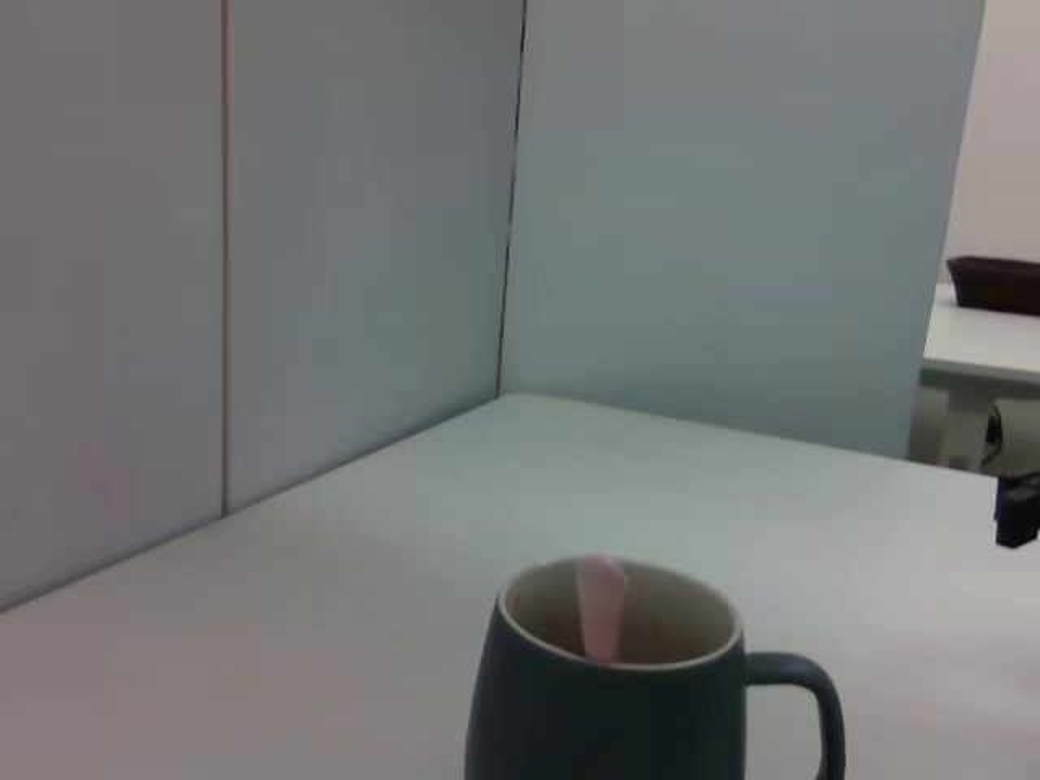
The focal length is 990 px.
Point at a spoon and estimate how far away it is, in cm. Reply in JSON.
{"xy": [602, 605], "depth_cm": 35.3}
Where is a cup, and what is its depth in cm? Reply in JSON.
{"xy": [624, 689], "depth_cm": 28.5}
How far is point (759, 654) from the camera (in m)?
0.327
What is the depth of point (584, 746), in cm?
28.8
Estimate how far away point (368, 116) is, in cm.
66.6
